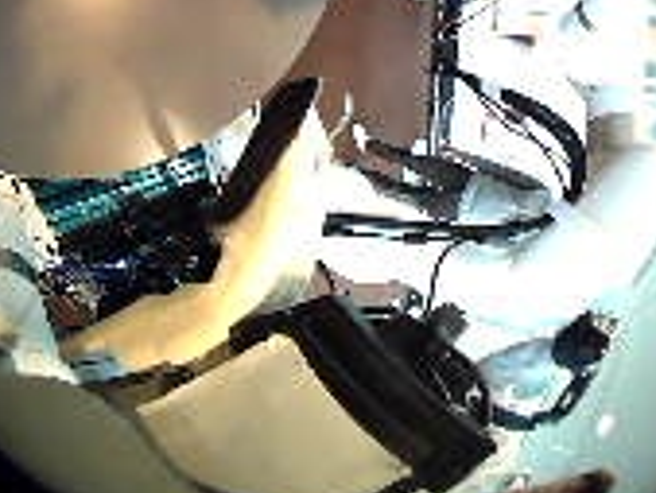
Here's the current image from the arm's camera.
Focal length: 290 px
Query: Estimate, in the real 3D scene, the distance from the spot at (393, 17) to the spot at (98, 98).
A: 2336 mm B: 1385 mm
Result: A: 2336 mm
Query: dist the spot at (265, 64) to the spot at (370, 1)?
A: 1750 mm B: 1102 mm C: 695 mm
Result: A: 1750 mm
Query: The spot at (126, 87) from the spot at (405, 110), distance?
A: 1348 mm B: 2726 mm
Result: B: 2726 mm
